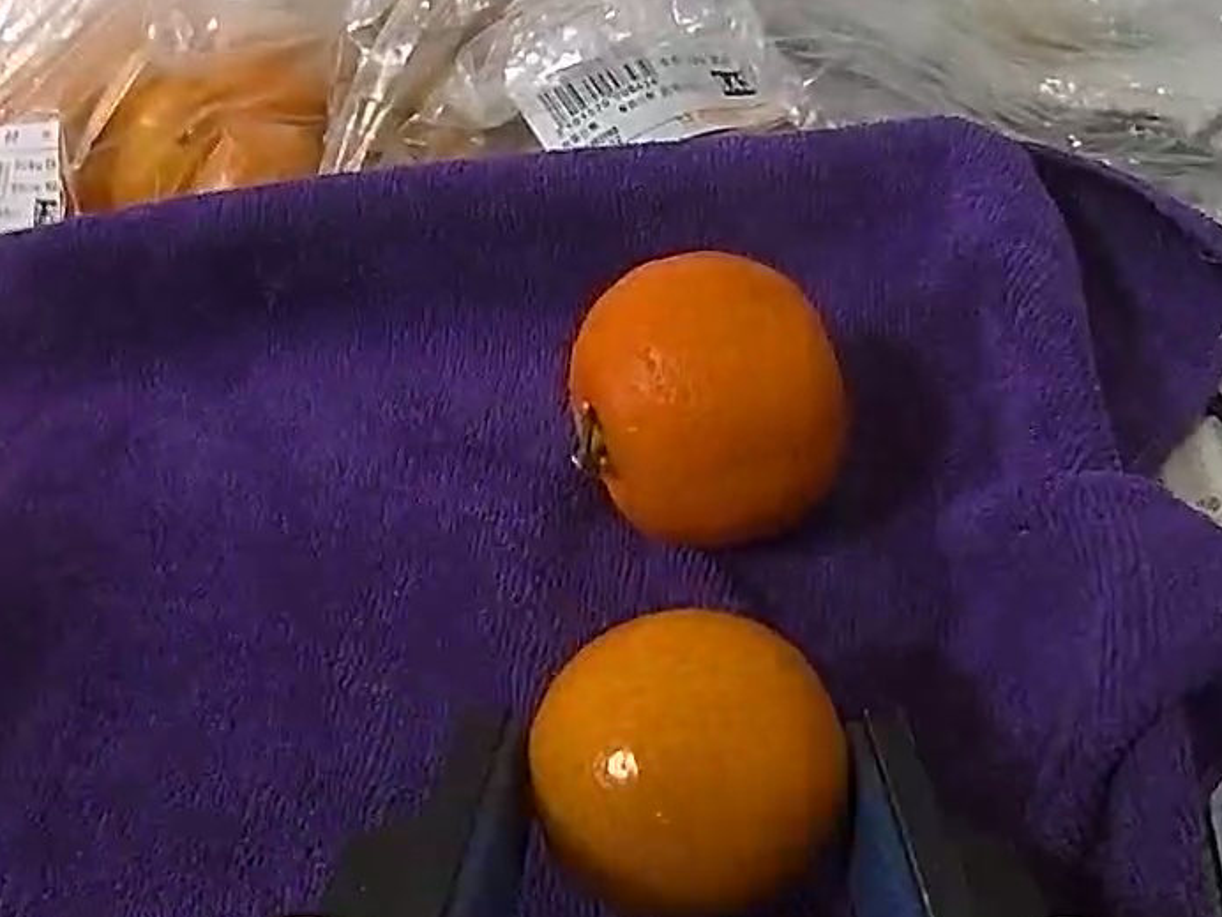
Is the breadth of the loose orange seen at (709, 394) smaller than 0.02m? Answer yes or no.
no

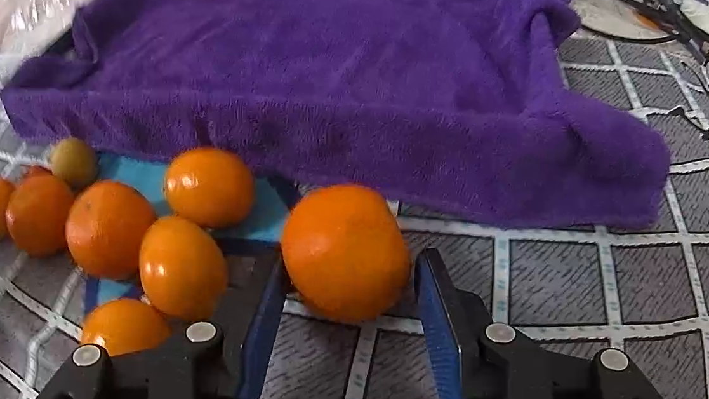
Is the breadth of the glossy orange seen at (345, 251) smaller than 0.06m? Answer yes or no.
yes

